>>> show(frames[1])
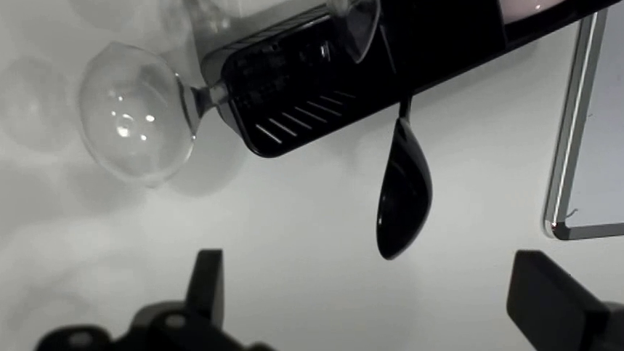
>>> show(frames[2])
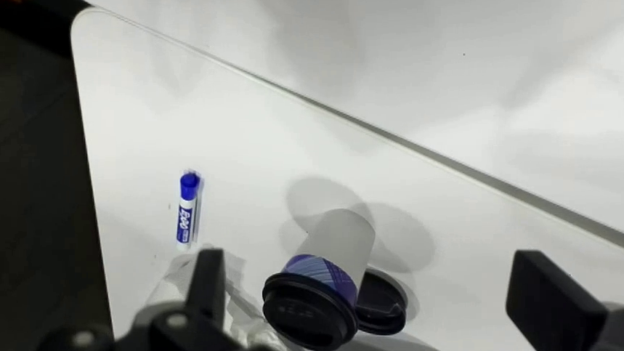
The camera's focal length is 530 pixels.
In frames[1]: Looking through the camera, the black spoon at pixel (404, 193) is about 23.4 centimeters away.
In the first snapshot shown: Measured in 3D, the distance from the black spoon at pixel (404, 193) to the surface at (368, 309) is 29.1 centimeters.
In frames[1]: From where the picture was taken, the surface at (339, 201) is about 46.0 centimeters away.
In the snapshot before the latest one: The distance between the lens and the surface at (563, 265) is 55.9 centimeters.
